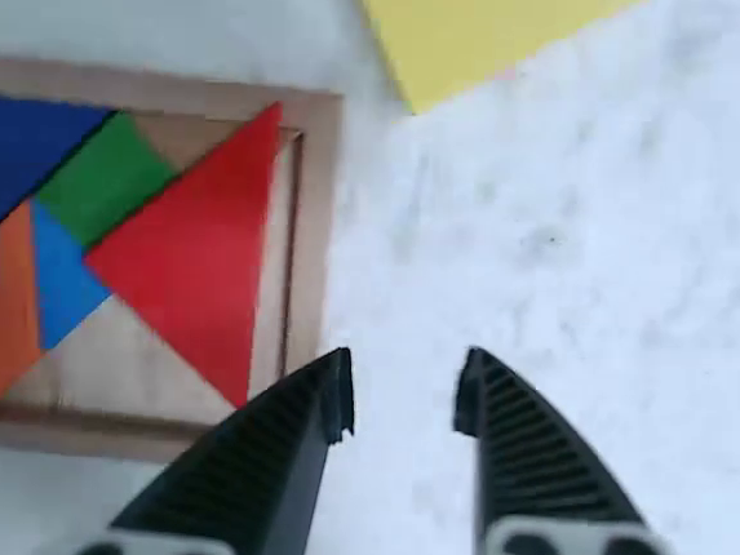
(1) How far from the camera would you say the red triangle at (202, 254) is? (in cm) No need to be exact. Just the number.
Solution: 17
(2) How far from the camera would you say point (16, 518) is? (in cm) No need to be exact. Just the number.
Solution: 22
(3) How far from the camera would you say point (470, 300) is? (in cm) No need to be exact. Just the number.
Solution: 18
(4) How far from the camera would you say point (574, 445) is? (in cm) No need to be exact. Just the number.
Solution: 10
